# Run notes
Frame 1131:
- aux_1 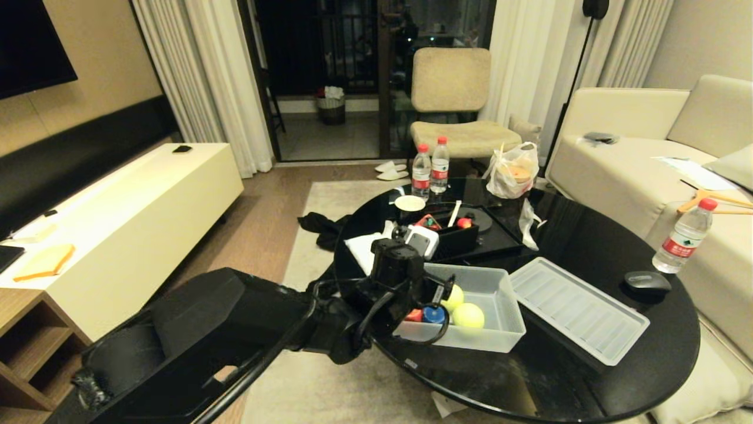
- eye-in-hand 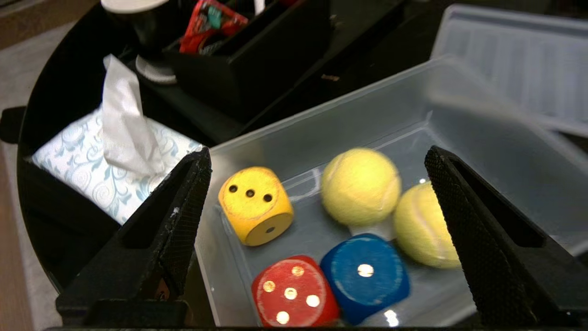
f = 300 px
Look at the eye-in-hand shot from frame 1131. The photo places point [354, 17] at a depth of 0.477 metres.
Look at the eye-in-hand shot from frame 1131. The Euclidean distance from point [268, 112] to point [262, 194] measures 0.131 metres.
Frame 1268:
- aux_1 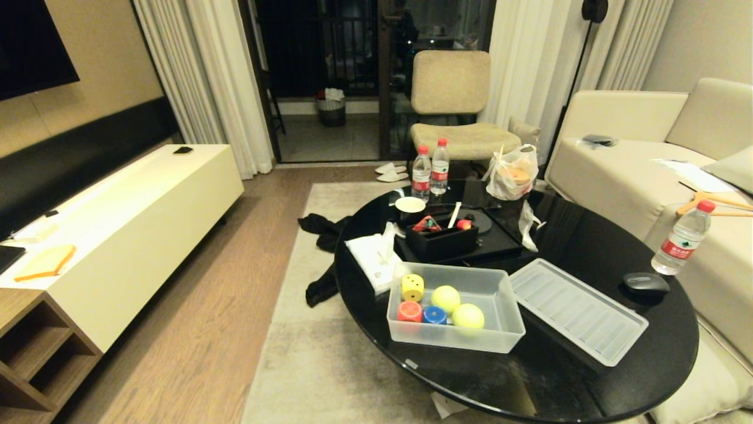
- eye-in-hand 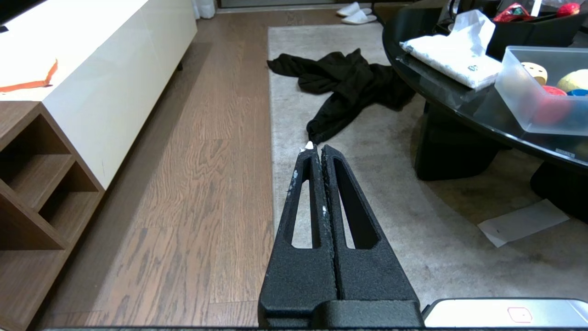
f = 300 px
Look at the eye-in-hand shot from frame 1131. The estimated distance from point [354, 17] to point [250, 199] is 0.364 metres.
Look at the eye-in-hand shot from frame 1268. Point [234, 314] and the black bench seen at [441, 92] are 0.650 metres apart.
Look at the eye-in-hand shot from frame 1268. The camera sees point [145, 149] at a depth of 1.096 metres.
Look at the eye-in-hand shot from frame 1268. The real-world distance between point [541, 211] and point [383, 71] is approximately 0.823 metres.
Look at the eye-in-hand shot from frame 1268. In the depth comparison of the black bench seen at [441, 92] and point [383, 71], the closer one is the black bench seen at [441, 92].
